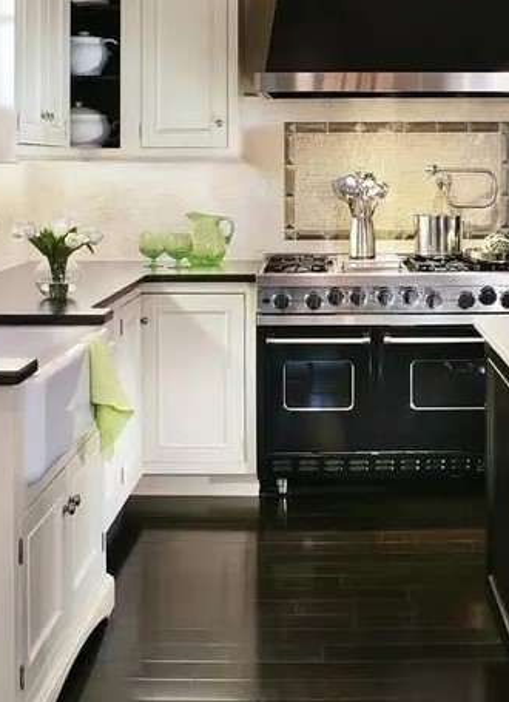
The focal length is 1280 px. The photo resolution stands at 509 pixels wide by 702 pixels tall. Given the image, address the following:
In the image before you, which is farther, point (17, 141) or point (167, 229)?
point (167, 229)

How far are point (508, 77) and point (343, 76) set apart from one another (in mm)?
690

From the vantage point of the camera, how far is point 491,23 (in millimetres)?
5450

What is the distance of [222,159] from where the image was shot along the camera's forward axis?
560 centimetres

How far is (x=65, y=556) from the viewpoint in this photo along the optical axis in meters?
3.31

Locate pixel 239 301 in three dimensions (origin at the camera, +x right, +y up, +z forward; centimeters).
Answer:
(-6, 20, 527)

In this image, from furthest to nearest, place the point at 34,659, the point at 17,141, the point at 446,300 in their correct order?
the point at 446,300
the point at 17,141
the point at 34,659

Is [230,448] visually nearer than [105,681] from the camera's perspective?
No

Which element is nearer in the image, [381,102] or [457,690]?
[457,690]

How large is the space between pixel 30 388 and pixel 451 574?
197 centimetres

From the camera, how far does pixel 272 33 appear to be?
18.0 ft

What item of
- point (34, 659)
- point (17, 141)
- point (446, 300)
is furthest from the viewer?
point (446, 300)

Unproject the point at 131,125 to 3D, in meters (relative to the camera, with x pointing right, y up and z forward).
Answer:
(-0.53, 0.97, 5.51)

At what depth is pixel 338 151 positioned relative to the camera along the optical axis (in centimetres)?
591

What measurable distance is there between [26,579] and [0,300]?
1.65m

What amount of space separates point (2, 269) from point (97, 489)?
1970mm

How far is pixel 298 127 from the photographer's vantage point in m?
5.90

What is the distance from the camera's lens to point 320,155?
5.91 meters

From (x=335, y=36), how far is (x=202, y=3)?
583mm

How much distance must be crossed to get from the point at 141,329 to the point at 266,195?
3.52 ft

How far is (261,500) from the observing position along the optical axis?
535 cm

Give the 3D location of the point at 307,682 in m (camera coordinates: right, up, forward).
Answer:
(0.14, -0.87, 3.41)

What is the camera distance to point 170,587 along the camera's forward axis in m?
4.21
